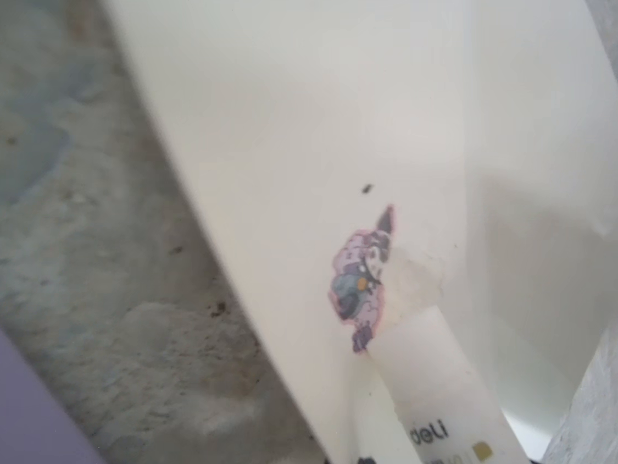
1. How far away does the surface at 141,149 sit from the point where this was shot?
7.6 cm.
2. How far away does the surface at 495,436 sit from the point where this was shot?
8.2 cm.
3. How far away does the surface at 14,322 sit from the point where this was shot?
6.8 cm.
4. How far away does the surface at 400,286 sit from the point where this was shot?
11.2 cm.
